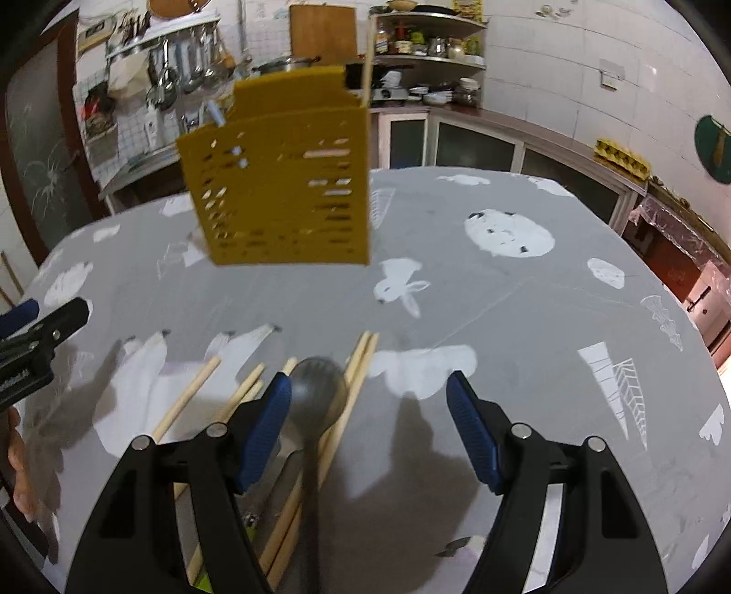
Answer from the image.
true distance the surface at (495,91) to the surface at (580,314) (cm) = 184.1
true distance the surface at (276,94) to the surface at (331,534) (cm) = 31.8
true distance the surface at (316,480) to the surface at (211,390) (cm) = 8.6
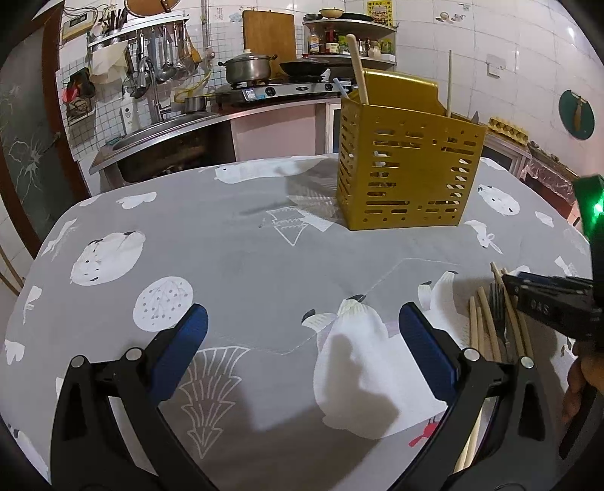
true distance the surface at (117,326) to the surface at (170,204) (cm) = 18.9
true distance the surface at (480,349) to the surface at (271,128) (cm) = 116.0
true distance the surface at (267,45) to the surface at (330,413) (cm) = 182.1
